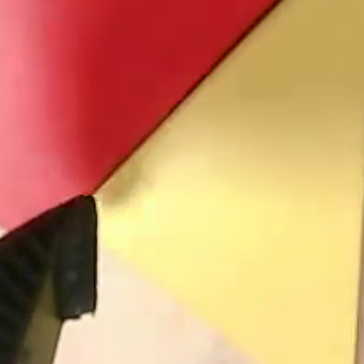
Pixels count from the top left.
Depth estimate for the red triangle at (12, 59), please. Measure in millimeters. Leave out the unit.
117
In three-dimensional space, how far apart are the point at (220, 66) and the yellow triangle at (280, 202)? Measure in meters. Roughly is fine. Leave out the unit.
0.03
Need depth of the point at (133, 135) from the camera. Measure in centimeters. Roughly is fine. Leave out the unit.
12
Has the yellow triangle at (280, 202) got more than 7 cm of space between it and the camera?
Yes
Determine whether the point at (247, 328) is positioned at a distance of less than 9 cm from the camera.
No
